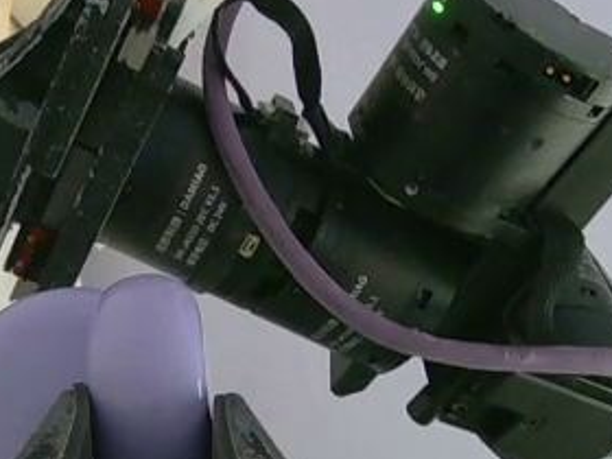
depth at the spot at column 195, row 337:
14.2 centimetres
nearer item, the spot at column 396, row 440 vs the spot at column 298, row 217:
the spot at column 298, row 217
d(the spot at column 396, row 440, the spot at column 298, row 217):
60.8 centimetres
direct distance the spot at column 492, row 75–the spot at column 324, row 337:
9.4 centimetres
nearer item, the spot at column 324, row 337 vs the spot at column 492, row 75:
the spot at column 492, row 75
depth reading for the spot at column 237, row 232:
24.5 centimetres
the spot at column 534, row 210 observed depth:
25.4 centimetres
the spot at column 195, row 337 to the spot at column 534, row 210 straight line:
14.0 centimetres
